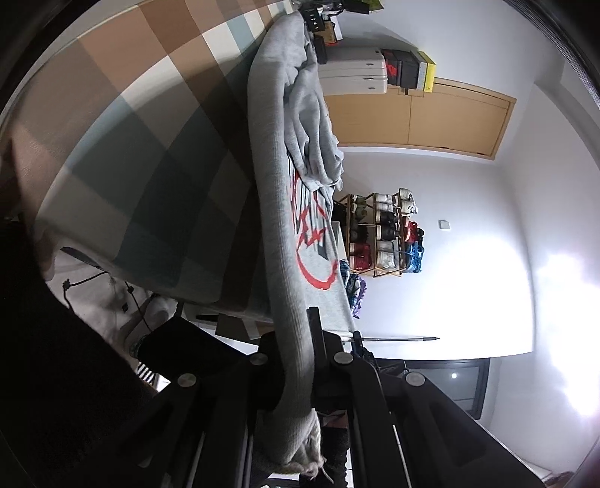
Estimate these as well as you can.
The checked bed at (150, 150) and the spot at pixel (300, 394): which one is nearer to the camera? the spot at pixel (300, 394)
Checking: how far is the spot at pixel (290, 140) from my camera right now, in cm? approx. 31 centimetres
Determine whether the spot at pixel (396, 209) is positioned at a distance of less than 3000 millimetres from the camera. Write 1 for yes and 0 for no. 1
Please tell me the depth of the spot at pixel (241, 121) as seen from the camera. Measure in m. approx. 0.21 metres
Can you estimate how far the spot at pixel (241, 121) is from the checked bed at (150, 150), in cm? approx. 12 centimetres
